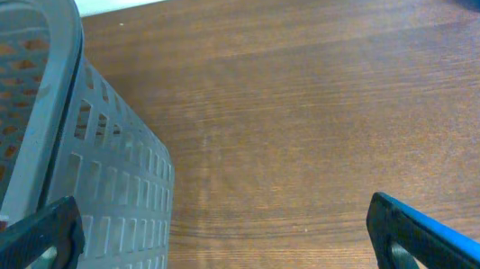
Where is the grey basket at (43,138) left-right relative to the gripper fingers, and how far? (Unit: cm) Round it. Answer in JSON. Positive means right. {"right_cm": -9}
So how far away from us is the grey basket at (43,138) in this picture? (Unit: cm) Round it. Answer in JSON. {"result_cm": 14}
